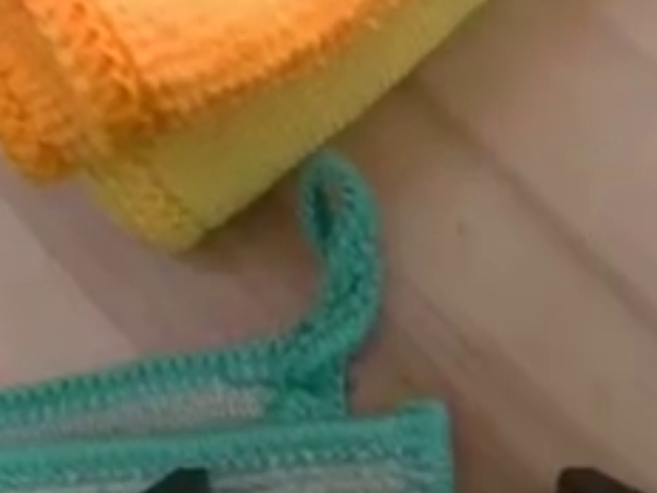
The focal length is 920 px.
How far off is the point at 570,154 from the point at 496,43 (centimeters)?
1.7 cm
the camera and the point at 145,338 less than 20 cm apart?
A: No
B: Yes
B
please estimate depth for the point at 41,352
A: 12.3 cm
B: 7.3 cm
A
